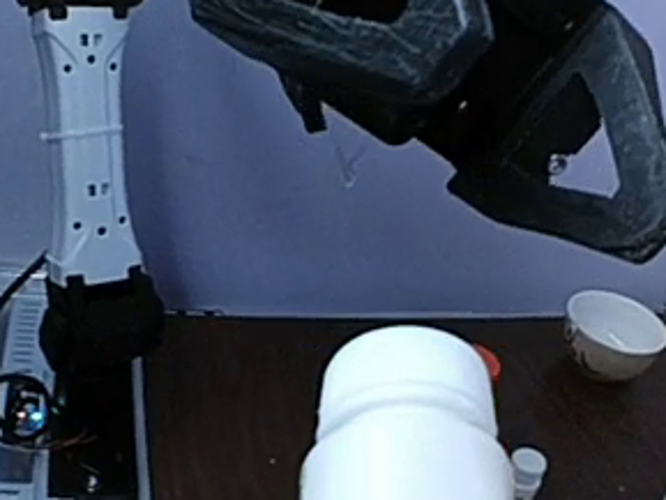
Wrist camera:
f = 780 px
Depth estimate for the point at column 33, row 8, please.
~48.1 cm
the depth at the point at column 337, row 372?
~11.1 cm
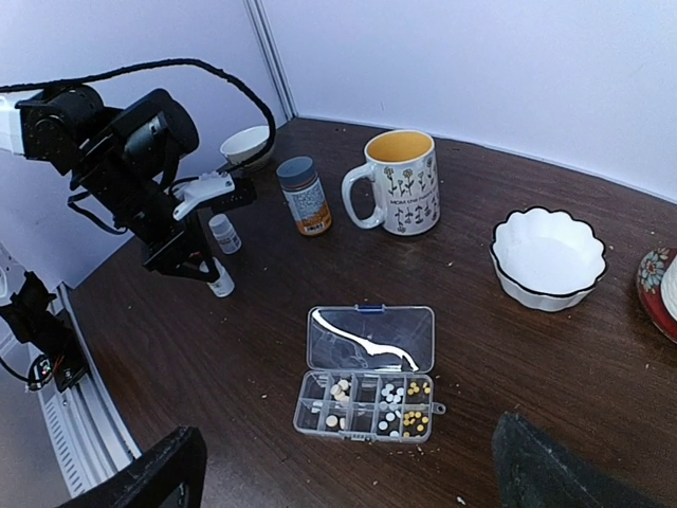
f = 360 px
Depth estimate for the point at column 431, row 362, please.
~32.8 cm
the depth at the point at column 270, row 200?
~62.5 cm
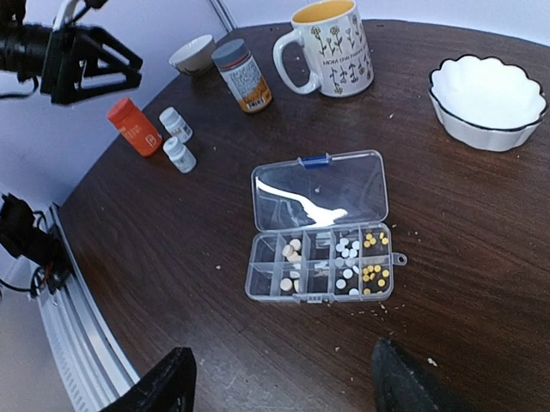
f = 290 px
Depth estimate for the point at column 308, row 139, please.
~35.7 cm
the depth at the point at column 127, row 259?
~36.2 cm
